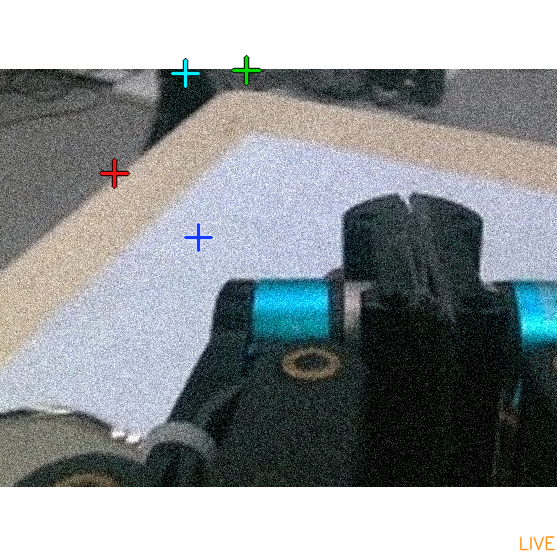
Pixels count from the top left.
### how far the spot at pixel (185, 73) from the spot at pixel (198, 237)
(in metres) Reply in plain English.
Just about 0.96 m.

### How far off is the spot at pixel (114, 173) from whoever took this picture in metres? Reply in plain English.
About 1.75 m from the camera.

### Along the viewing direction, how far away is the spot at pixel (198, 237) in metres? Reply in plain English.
Roughly 0.47 m.

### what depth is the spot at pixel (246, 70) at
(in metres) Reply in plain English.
It's 2.06 m away.

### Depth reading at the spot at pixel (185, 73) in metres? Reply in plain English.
The camera is 1.35 m from the spot at pixel (185, 73).

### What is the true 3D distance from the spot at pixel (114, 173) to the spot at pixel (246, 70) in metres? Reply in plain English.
That's roughly 0.56 m.

